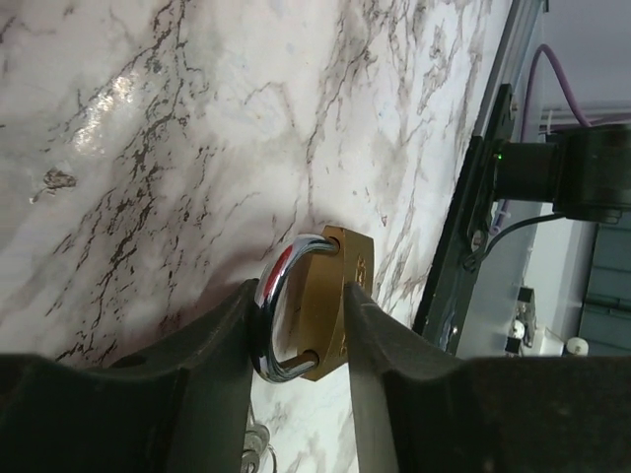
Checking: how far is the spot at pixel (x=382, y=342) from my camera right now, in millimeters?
Roughly 85 millimeters.
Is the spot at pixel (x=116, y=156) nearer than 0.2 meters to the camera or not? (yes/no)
yes
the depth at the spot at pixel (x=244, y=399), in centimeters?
About 11.4 centimeters.
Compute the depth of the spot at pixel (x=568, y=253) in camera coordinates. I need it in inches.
The spot at pixel (x=568, y=253) sits about 84.4 inches away.
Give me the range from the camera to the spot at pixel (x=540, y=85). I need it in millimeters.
624 millimeters or so.
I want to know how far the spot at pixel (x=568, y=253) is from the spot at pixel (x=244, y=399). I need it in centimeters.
It comes to 247.9 centimeters.
